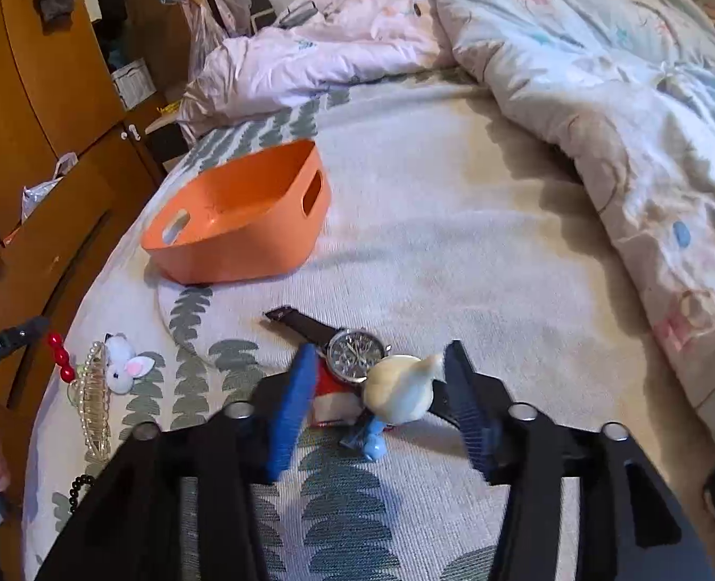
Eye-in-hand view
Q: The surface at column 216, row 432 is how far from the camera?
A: 7.0 centimeters
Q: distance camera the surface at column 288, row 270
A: 28.3 centimeters
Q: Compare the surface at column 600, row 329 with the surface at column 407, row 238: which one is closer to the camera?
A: The surface at column 600, row 329
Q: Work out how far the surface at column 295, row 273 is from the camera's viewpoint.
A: 28.8 centimeters
